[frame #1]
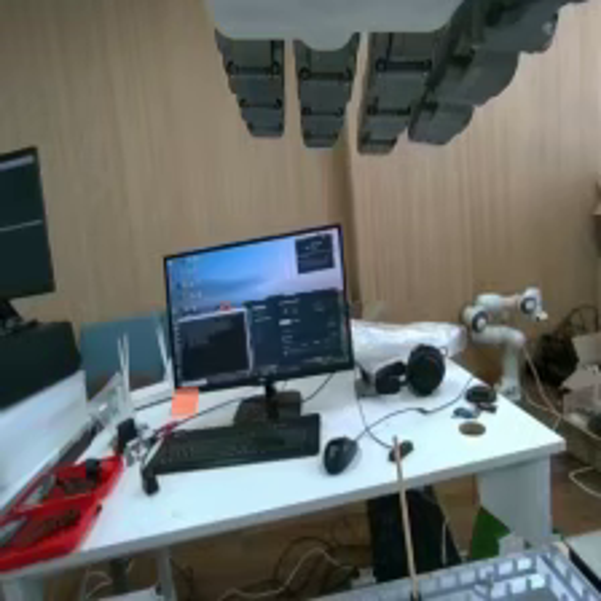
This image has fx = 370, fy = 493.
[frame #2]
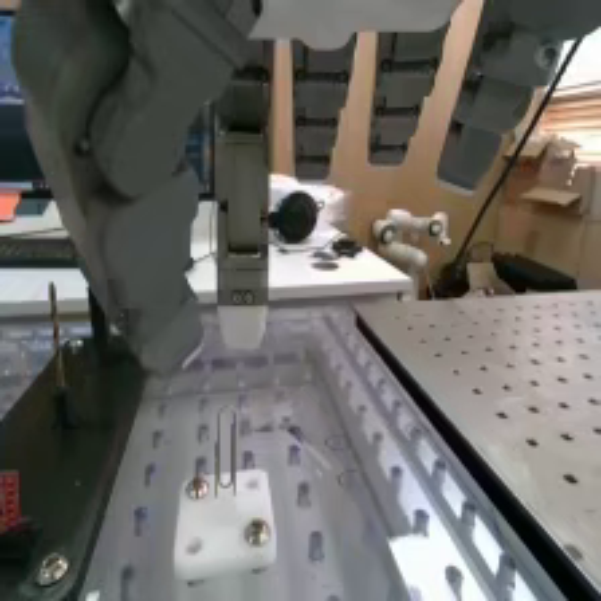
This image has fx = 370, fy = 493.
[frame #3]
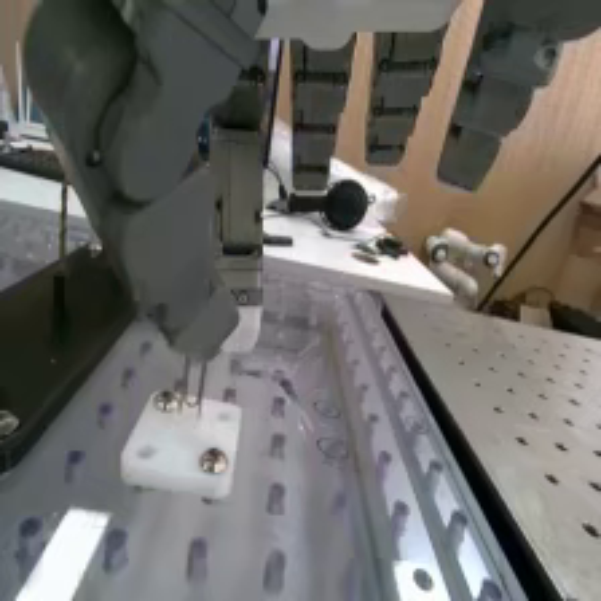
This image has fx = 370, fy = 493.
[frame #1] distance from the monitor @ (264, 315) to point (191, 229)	1.74 meters
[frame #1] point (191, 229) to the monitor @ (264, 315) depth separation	1.54 meters
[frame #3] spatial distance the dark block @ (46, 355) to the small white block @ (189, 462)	0.08 meters
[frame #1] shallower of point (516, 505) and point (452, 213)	point (516, 505)
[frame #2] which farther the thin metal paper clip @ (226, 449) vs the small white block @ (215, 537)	the thin metal paper clip
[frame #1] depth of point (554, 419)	2.38 meters
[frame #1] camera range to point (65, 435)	1.16 meters
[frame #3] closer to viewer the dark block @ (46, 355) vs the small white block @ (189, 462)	the small white block
